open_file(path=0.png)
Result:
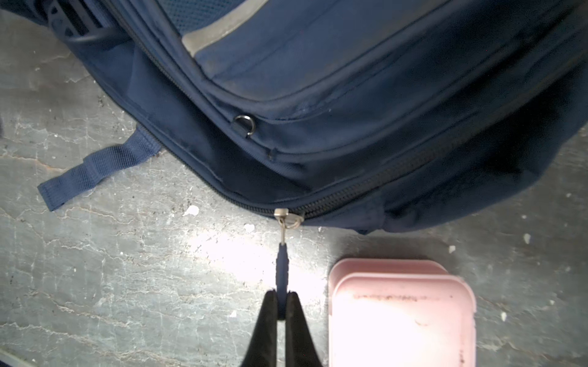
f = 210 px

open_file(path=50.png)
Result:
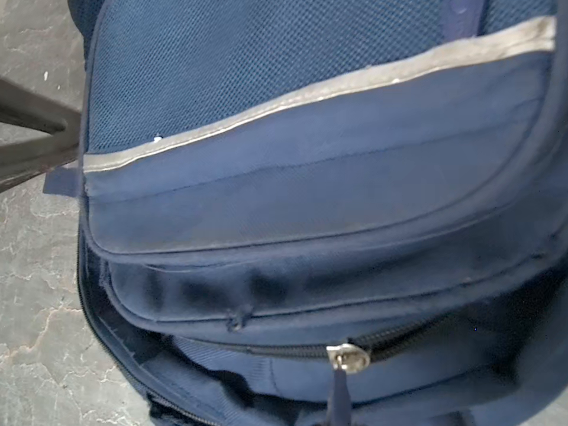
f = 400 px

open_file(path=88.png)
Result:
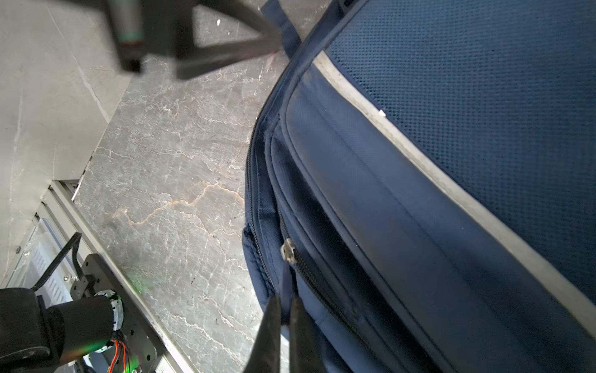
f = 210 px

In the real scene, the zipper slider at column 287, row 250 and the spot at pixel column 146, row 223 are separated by 271 millimeters, point to point.
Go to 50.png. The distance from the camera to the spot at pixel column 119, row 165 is 198 millimeters.
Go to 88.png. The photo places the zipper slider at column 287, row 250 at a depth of 132 millimeters.
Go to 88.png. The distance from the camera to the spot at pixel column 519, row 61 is 95 millimeters.
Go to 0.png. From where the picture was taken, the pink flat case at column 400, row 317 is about 132 millimeters away.
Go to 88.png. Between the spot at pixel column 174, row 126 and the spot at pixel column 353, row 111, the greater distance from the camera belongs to the spot at pixel column 174, row 126.
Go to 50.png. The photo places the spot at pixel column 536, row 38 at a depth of 93 millimeters.
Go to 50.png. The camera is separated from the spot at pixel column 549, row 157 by 92 millimeters.
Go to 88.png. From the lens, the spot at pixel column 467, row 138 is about 97 millimeters away.
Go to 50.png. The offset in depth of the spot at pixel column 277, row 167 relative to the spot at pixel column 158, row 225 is -30 millimeters.
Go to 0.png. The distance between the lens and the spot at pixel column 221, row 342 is 180 millimeters.
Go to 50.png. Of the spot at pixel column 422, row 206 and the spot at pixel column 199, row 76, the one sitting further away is the spot at pixel column 199, row 76.
